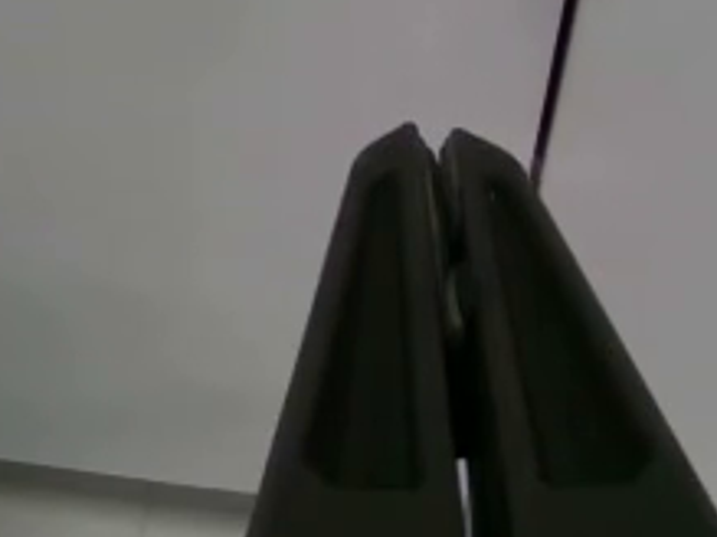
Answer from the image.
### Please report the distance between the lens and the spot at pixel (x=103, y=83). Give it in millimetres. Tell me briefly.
The estimated depth of the spot at pixel (x=103, y=83) from the camera is 339 millimetres.

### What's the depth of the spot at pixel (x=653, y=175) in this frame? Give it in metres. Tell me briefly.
Along the camera's viewing axis, the spot at pixel (x=653, y=175) is 0.338 metres out.

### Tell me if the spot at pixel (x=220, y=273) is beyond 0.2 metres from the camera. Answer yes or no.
Yes

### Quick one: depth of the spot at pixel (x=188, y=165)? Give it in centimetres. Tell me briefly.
Along the camera's viewing axis, the spot at pixel (x=188, y=165) is 37.2 centimetres out.

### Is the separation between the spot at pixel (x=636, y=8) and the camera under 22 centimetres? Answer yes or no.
No

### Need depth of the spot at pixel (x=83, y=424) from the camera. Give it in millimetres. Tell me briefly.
The spot at pixel (x=83, y=424) appears at a camera distance of 591 millimetres.

